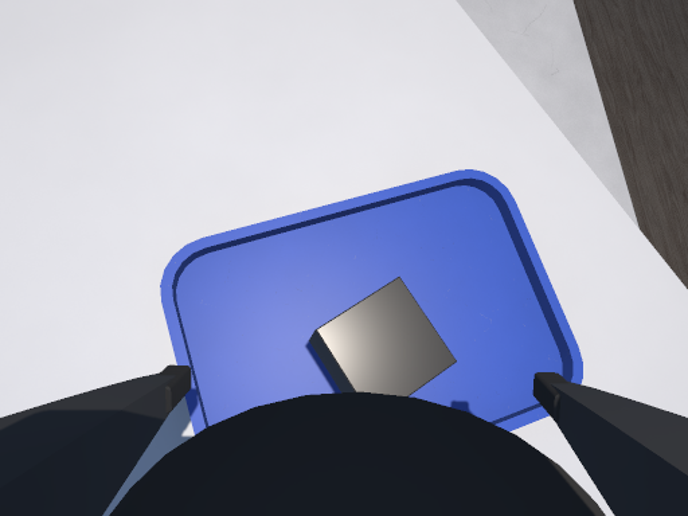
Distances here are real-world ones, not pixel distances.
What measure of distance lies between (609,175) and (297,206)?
174 millimetres

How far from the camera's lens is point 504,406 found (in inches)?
8.91

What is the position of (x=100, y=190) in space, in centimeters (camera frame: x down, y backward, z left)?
(-3.2, -23.1, 11.5)

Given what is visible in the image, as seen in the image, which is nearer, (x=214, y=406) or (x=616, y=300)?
(x=214, y=406)

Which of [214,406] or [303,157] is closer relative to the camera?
[214,406]

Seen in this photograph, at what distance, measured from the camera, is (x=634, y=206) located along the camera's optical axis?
138.3 cm

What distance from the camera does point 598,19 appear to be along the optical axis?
1.550 m

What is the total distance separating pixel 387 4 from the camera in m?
0.282

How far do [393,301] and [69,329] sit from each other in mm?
141

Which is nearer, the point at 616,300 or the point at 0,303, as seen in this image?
the point at 0,303

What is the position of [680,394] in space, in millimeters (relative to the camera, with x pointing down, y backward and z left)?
(68, -243, -167)

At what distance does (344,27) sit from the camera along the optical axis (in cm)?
27.4

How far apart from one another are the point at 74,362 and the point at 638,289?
0.275 m

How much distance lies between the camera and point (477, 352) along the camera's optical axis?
0.759ft

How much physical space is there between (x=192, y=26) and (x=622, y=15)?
175.7 cm

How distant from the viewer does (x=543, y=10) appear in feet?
0.976

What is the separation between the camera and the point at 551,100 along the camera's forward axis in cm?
28.0
